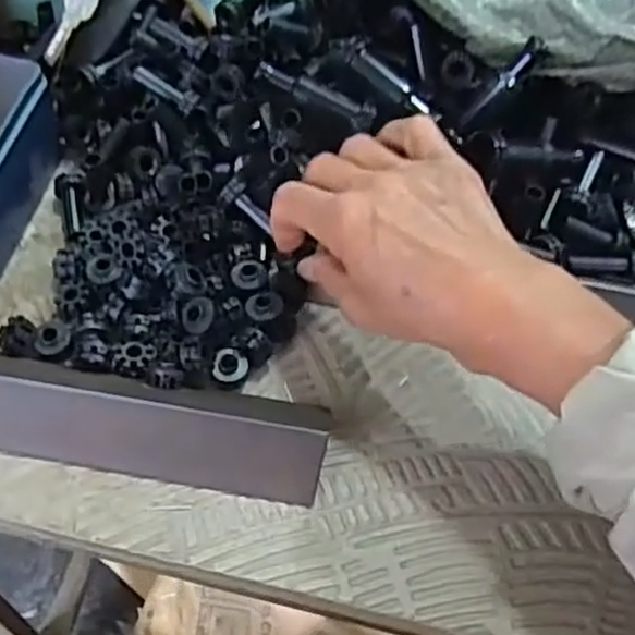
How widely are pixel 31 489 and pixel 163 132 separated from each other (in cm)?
21.2

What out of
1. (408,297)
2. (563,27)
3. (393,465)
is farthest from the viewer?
(563,27)

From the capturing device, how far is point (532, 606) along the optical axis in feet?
1.116

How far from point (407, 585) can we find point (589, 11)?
293 millimetres

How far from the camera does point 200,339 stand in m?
0.371

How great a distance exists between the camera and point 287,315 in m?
0.396

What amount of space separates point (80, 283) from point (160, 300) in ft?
0.142

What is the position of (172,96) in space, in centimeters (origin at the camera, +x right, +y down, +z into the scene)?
(-8.0, -12.1, 43.7)

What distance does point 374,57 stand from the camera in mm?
443

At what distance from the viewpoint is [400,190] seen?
343mm

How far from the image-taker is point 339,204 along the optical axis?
1.108ft

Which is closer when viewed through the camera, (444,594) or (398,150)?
(444,594)

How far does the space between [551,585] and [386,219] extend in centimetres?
17.1

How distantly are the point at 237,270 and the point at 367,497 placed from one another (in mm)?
128

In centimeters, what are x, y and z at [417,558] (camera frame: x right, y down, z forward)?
(4.3, 10.5, 34.5)

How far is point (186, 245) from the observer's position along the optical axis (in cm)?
41.6

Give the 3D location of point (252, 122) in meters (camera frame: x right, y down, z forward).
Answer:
(-0.037, -0.106, 0.439)

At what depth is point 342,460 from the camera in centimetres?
36.8

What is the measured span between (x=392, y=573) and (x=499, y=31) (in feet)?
0.896

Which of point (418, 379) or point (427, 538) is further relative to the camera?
point (418, 379)

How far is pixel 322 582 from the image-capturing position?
33.5 centimetres

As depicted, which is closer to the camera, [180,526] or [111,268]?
[180,526]

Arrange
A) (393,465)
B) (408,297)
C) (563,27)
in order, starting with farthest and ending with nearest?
(563,27) > (393,465) > (408,297)
